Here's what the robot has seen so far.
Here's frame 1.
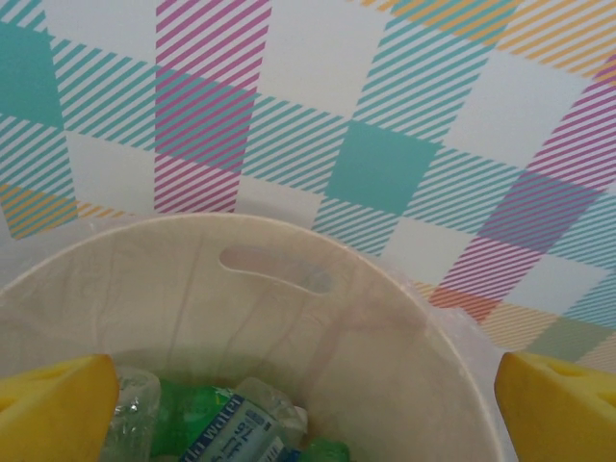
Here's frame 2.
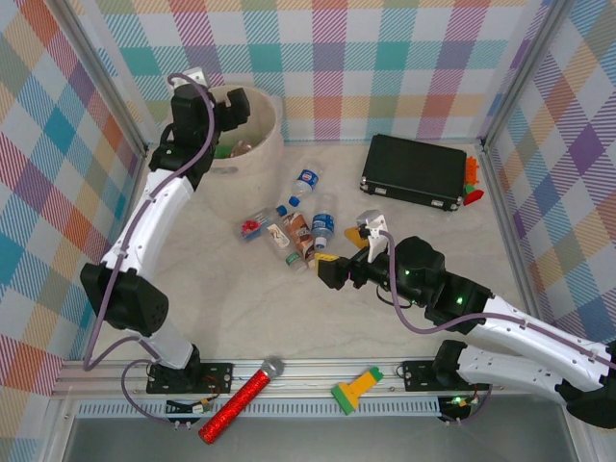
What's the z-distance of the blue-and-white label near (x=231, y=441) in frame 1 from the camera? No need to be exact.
Approx. 28 cm.

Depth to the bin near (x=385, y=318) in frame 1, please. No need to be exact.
Approx. 26 cm.

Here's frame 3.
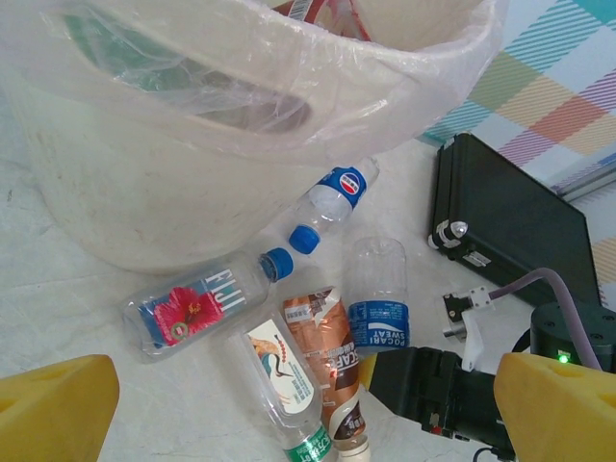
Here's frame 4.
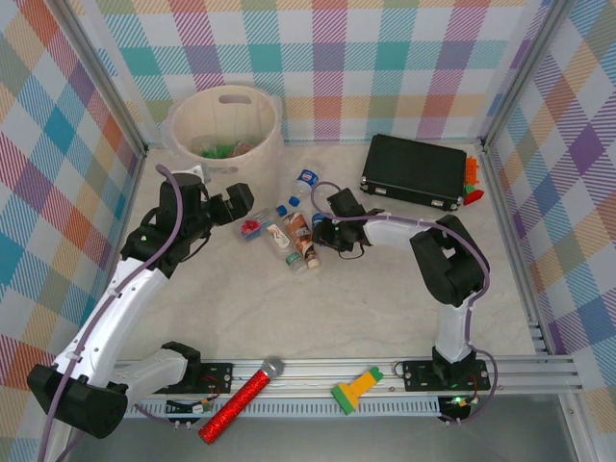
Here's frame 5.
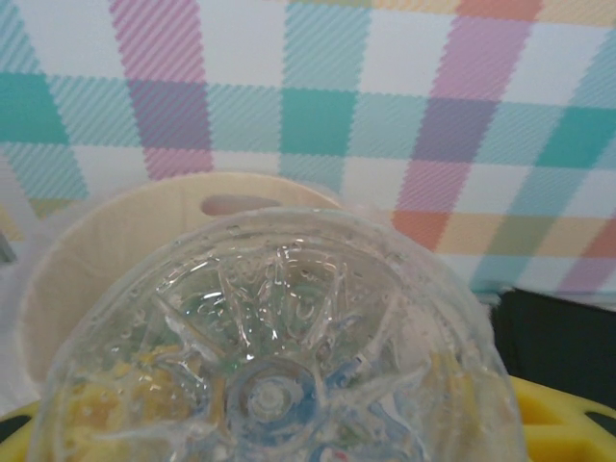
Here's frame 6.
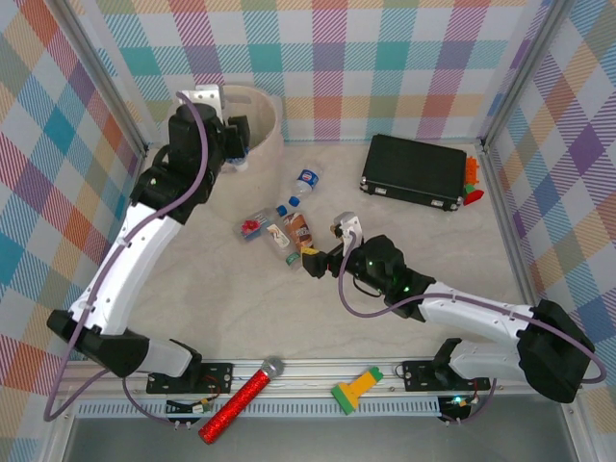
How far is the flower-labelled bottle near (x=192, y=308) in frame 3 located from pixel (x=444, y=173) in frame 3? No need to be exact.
Approx. 44 cm.

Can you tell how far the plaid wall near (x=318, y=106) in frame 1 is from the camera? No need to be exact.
Approx. 33 cm.

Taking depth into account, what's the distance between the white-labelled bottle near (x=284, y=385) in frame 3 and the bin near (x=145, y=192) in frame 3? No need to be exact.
Approx. 19 cm.

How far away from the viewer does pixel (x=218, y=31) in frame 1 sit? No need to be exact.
Approx. 30 cm.

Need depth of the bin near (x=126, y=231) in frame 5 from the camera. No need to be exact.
Approx. 35 cm.

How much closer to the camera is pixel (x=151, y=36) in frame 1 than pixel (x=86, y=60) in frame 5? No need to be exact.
10 cm.

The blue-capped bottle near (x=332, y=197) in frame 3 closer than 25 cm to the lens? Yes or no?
No.

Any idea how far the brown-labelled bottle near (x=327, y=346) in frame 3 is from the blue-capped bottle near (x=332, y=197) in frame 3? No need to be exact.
Approx. 17 cm.

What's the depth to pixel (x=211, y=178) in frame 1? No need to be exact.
Approx. 39 cm.

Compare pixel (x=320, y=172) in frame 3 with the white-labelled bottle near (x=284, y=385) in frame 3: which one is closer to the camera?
Pixel (x=320, y=172) in frame 3.

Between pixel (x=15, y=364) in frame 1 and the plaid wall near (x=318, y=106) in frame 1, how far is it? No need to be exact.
Approx. 28 cm.

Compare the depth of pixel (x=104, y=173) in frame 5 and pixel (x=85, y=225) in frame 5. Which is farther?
Pixel (x=104, y=173) in frame 5.

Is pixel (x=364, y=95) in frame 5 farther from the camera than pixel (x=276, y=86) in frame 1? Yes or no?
Yes.

